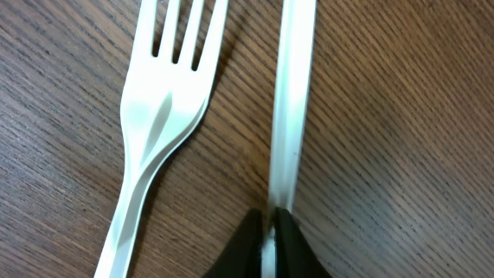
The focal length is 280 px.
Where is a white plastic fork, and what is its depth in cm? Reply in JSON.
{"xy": [168, 88], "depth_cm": 9.1}
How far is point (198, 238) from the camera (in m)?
0.11
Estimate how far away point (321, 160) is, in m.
0.11
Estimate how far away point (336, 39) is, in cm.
9.9
